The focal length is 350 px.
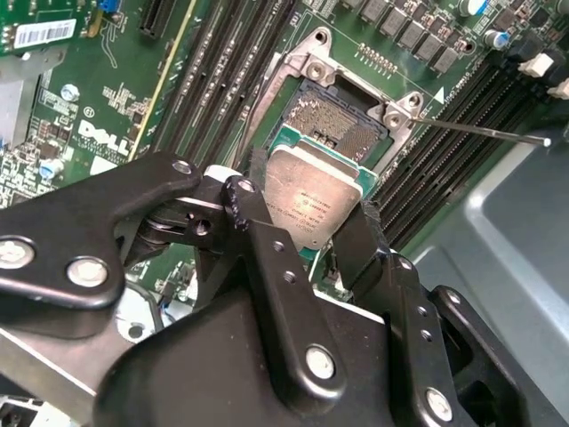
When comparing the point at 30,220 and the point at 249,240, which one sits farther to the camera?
the point at 249,240

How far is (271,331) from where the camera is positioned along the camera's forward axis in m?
0.07

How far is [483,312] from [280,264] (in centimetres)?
13.0

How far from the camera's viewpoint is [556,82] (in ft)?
0.51

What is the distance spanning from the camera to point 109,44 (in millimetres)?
160

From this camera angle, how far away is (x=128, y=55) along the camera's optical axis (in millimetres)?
163

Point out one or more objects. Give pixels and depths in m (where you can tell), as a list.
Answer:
- thin wire locking lever (481,130)
- cpu (311,198): 0.146 m

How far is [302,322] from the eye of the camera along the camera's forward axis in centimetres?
6.8

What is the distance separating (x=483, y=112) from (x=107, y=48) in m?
0.18

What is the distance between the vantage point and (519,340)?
0.471 ft

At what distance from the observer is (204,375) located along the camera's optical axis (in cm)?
5.7

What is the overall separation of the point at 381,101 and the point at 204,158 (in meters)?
0.10

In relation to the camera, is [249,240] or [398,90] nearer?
[249,240]

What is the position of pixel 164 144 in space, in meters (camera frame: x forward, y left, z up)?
(0.182, 0.062, 0.035)

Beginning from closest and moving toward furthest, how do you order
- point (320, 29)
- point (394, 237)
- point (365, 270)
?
point (365, 270)
point (320, 29)
point (394, 237)

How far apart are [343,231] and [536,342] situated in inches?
3.43

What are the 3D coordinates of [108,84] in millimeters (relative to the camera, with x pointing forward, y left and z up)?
(170, 85, 62)

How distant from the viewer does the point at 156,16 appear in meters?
0.15
